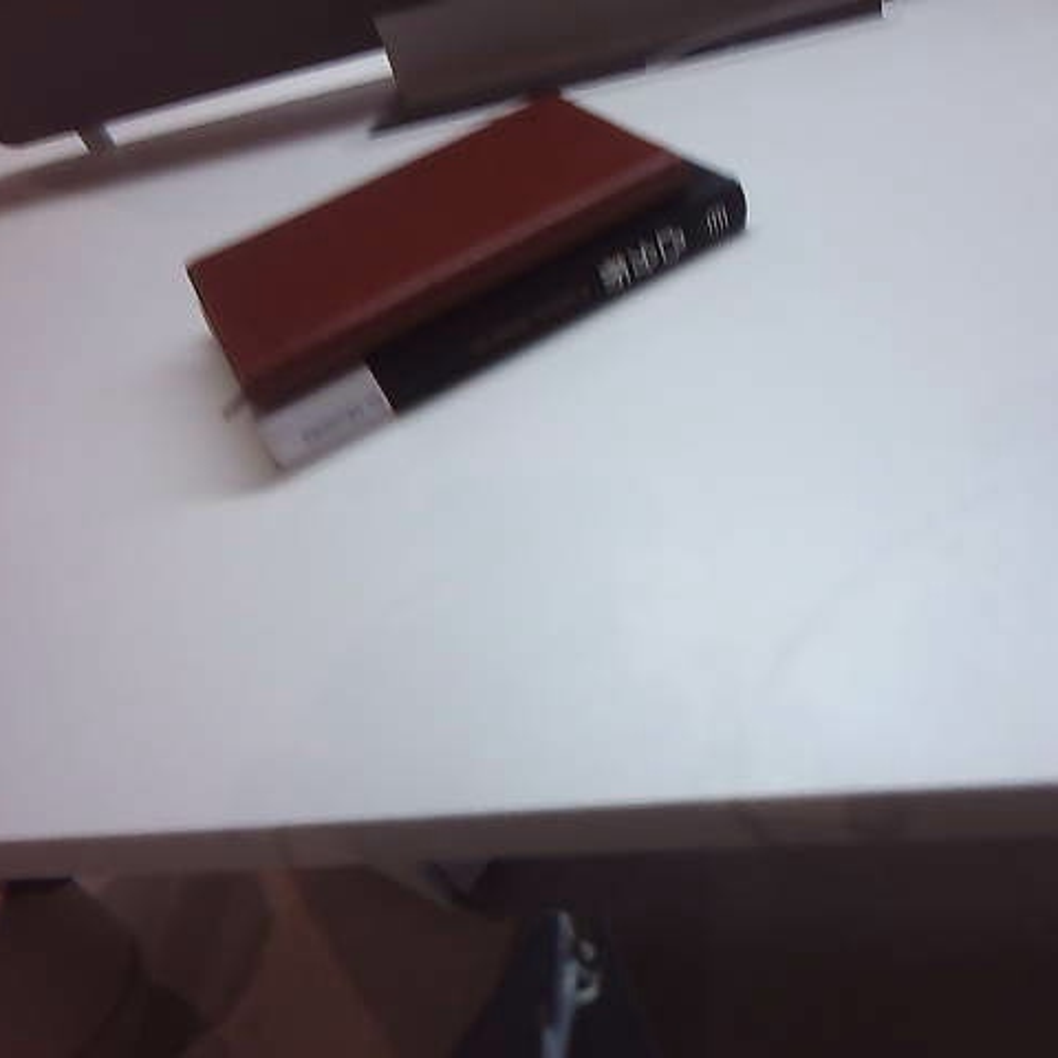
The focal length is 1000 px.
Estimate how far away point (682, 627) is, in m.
0.311
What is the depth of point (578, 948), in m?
0.091
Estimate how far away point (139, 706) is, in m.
0.351
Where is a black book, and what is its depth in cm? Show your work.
Location: (417, 364)
Edge pixels: (271, 453), (738, 186)
Span in pixels = sqrt((738 - 271)**2 + (453 - 186)**2) = 538 px
True span ~ 24.4 cm
Distance from the camera = focal length * true span / span in pixels = 1000 * 24.4 / 538 = 45.4 cm
